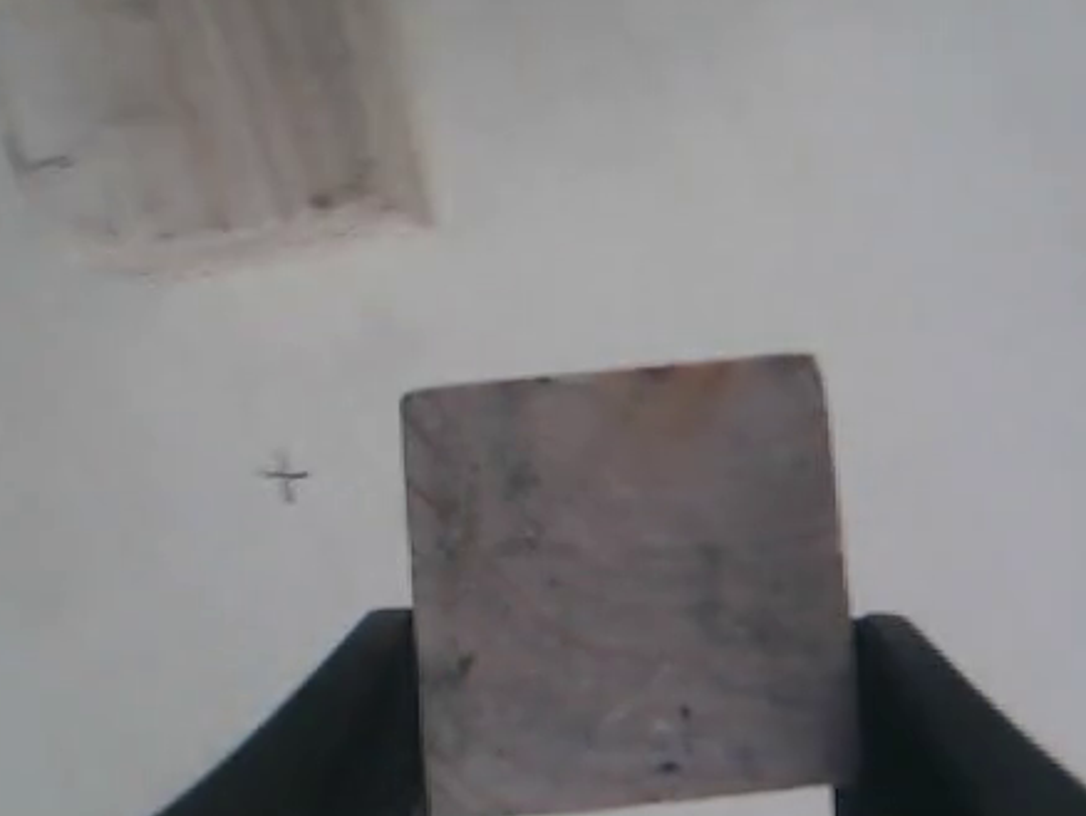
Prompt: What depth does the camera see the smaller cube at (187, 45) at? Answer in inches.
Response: 6.4 in, roughly.

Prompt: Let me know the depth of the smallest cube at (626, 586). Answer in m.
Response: Approximately 0.098 m.

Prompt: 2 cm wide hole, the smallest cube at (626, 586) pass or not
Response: no

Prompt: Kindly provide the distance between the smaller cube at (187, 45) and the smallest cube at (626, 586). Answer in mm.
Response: I get 105 mm.

